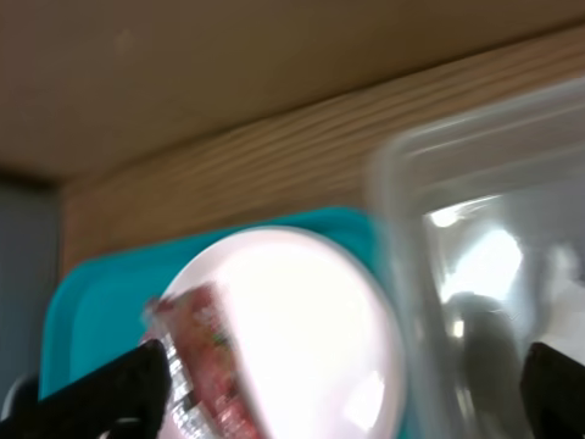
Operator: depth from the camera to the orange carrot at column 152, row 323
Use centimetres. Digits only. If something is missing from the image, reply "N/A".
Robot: N/A
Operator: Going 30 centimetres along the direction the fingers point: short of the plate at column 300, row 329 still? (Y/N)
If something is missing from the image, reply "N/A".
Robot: N.
